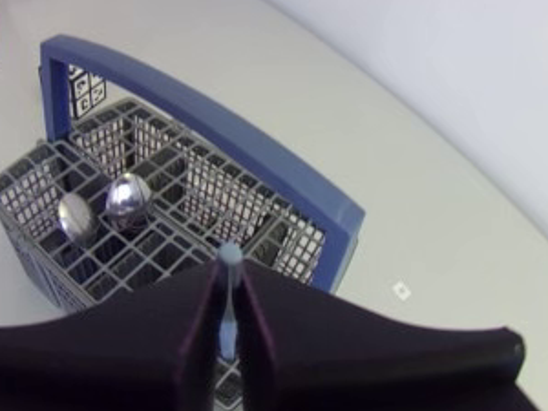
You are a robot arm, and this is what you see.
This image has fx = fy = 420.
(1) What's the depth to the spot at (24, 21)? Reply in plain English.
Solution: 0.585 meters from the camera.
(2) For this image, determine the depth of the spot at (152, 150). Reply in plain English.
Solution: The camera is 0.302 meters from the spot at (152, 150).
(3) farther from camera: the spot at (214, 126) or the spot at (262, 240)? Reply in plain English.
Solution: The spot at (262, 240).
(4) What's the distance between the spot at (488, 110) and the spot at (152, 150)? Reply in plain English.
Solution: Best guess: 0.475 meters.
